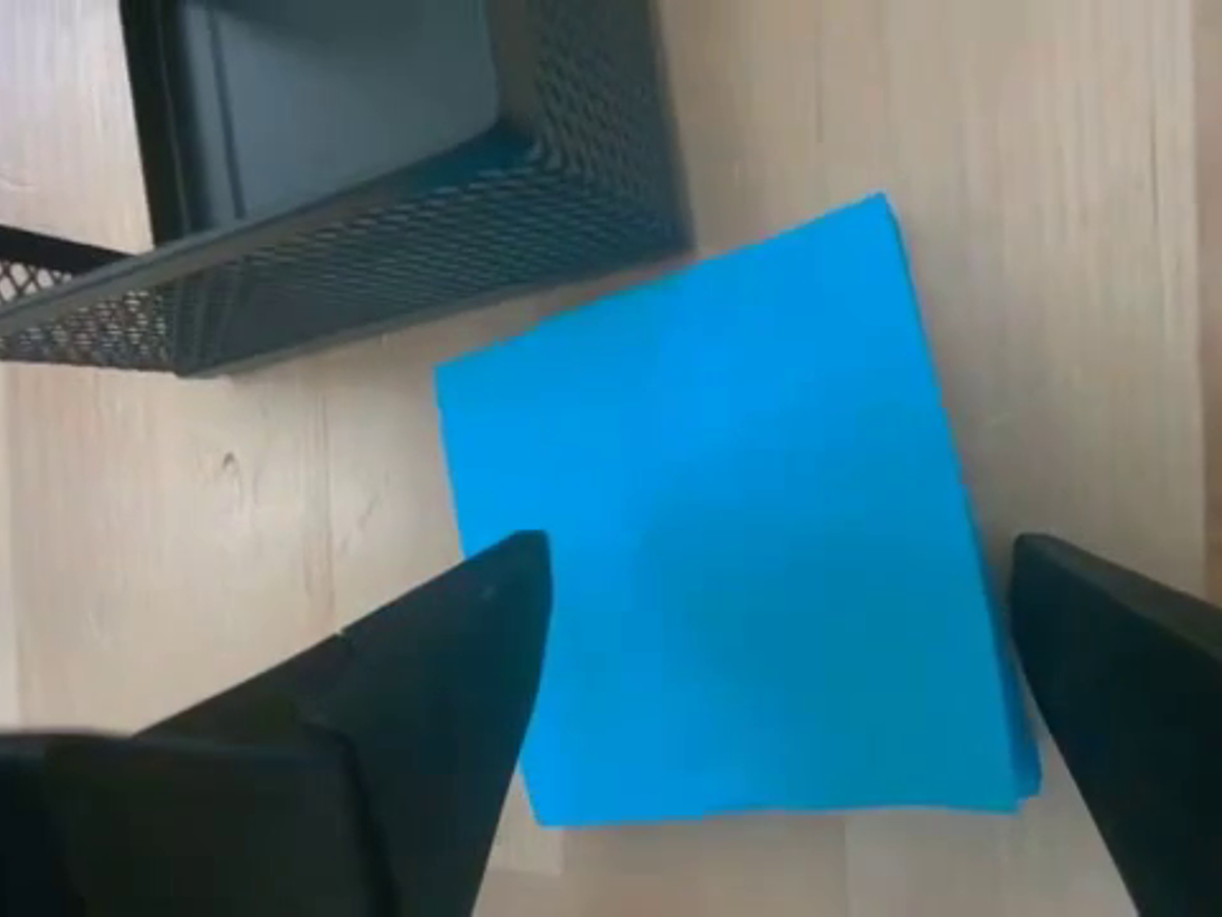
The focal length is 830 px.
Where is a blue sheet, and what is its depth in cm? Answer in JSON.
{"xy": [698, 429], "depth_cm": 11.0}
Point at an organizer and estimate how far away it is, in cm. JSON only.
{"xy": [411, 166], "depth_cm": 7.6}
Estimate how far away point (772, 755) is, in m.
0.109
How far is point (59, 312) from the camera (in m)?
0.102
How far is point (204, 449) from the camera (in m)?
0.153
